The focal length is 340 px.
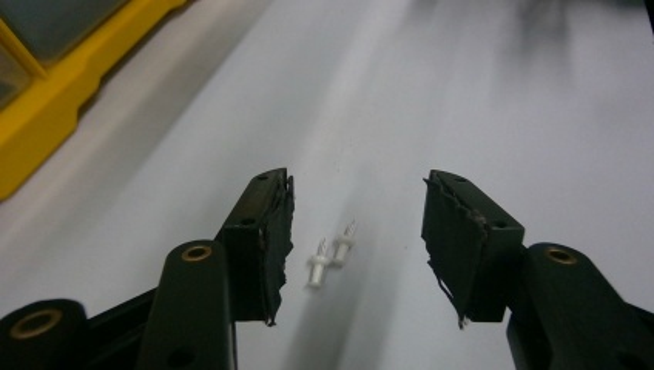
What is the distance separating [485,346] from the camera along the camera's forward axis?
0.469 ft

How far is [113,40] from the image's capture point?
19.9 centimetres

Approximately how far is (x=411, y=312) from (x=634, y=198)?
151 mm

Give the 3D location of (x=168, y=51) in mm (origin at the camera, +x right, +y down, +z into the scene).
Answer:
(-107, -91, 226)

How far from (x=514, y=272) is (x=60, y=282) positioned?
17.6cm

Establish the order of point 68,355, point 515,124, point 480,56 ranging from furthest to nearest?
point 480,56, point 515,124, point 68,355

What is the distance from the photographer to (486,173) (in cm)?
19.0

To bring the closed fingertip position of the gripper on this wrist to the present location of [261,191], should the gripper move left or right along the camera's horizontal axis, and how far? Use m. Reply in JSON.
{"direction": "left", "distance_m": 0.027}

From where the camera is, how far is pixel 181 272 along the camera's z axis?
6.6 cm

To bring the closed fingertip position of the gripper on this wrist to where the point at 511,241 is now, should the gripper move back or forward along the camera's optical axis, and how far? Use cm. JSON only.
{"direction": "back", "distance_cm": 4.1}

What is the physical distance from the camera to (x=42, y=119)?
16.8 centimetres

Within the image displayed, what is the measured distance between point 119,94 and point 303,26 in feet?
0.44

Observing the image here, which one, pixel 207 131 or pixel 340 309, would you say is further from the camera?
pixel 207 131

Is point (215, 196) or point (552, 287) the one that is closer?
point (552, 287)

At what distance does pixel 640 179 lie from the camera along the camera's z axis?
0.20m

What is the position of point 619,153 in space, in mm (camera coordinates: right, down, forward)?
(180, -20, 204)

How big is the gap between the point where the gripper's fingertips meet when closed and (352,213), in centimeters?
5.9

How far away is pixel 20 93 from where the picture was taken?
16.7cm

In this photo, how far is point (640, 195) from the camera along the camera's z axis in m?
0.19

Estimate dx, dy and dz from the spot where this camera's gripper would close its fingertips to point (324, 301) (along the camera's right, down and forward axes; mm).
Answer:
(-11, 44, 35)

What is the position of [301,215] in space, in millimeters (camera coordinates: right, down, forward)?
(-13, 15, 169)

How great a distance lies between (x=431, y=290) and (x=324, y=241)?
5.4 centimetres

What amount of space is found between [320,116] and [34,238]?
156mm

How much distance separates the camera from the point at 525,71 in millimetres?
238

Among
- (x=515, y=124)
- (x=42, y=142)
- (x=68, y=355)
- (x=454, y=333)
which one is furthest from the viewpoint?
(x=515, y=124)

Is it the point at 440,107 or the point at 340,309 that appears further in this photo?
the point at 440,107

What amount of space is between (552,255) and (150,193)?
0.17 metres
